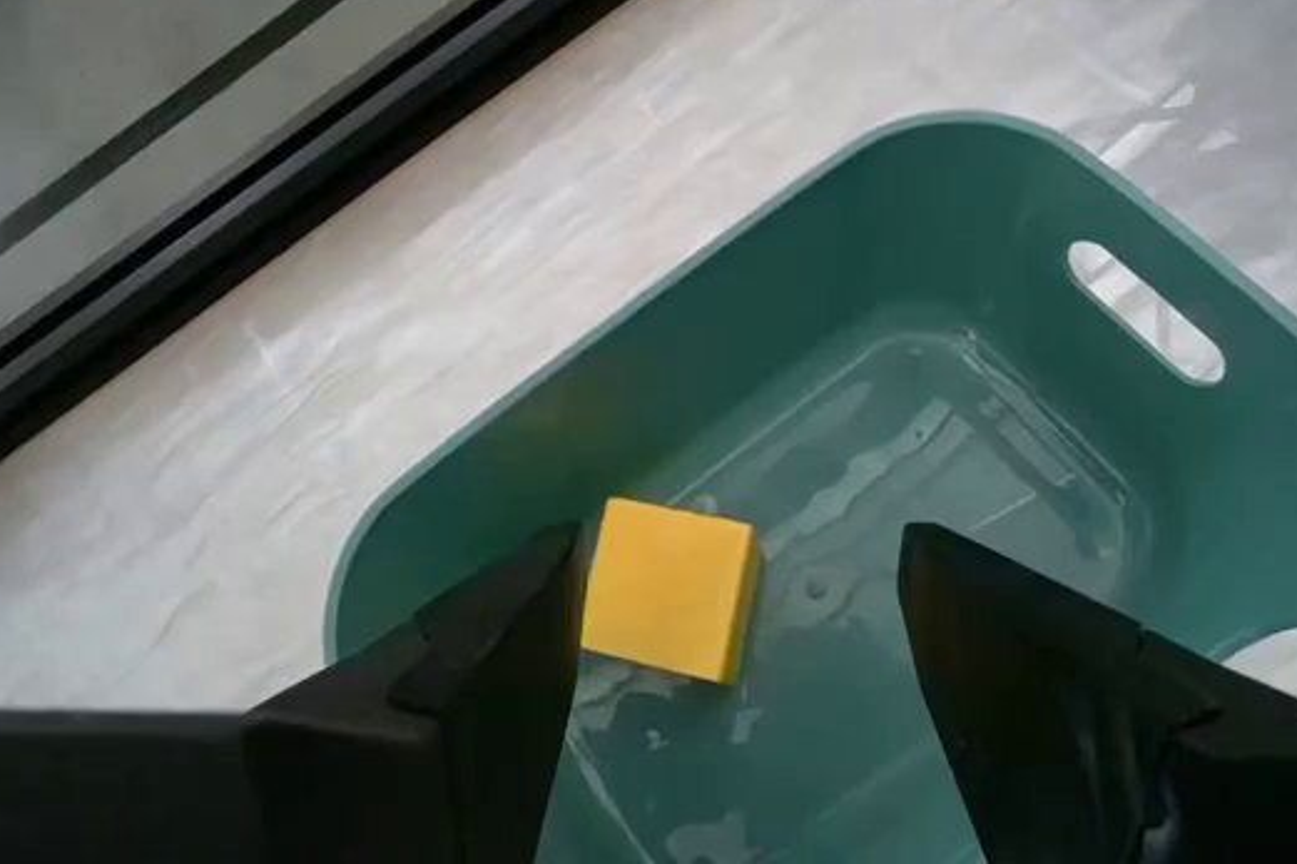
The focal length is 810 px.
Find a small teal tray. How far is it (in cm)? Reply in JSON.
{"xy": [1236, 466], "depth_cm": 14.1}
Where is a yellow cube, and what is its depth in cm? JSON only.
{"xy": [670, 588], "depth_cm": 15.6}
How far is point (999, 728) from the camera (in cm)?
7.8
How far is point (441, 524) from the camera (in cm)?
15.3
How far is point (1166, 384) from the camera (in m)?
0.149
